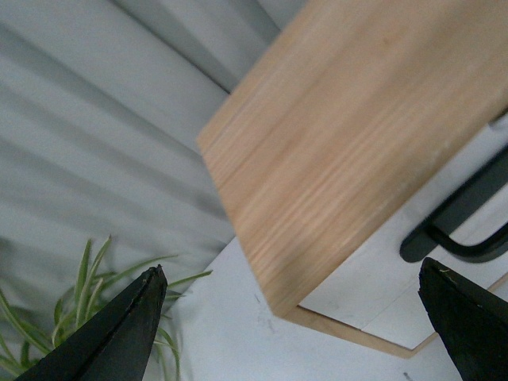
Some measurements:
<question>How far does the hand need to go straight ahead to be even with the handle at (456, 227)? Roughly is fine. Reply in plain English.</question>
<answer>Measured along the approach axis, the fingertips are short of the handle at (456, 227) by 7 cm.</answer>
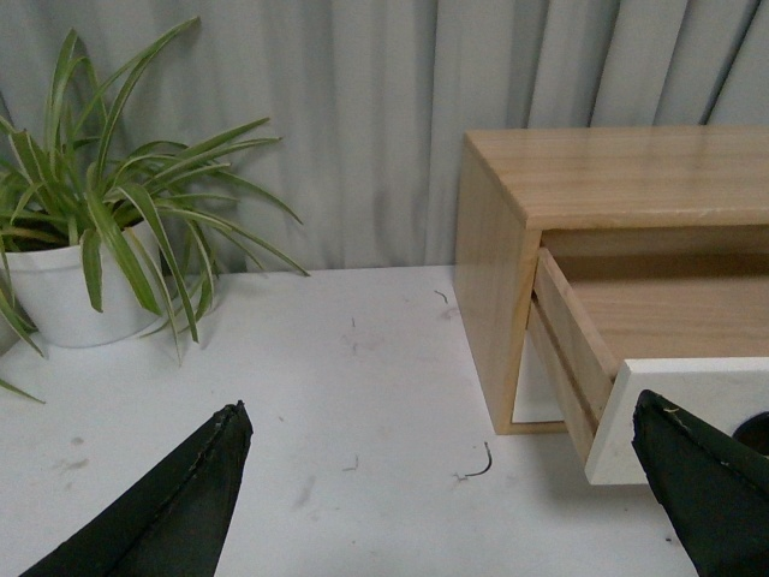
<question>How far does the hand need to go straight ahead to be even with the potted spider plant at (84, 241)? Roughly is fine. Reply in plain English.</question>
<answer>Measured along the approach axis, the fingertips are short of the potted spider plant at (84, 241) by 32 cm.</answer>
